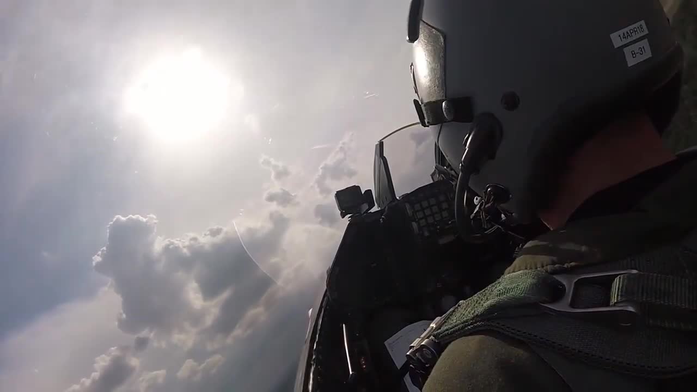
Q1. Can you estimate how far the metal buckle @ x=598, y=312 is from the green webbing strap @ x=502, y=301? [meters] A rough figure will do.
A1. Around 0.08 m

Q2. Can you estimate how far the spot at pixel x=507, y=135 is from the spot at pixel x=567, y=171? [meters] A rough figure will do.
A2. Around 0.09 m

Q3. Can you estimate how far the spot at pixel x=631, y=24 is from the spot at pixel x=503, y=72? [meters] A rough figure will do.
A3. Around 0.15 m

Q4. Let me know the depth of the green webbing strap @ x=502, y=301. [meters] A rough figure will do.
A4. Around 0.42 m

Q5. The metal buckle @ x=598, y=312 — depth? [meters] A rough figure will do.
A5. Around 0.40 m

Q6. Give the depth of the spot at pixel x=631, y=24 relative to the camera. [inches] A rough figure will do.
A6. Around 22 in

